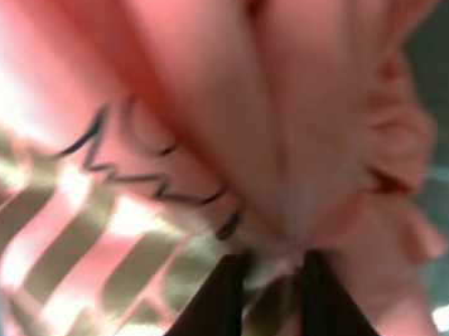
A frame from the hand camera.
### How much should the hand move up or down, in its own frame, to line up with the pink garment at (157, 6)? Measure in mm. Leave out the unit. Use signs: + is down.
-57

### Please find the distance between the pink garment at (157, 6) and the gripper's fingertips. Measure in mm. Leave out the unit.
82

